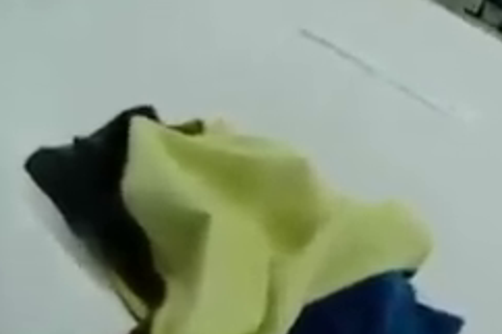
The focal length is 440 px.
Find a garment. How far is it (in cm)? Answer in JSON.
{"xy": [243, 268], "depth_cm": 24.1}
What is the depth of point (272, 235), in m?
0.304
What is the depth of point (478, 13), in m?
4.071
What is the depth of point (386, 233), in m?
0.287
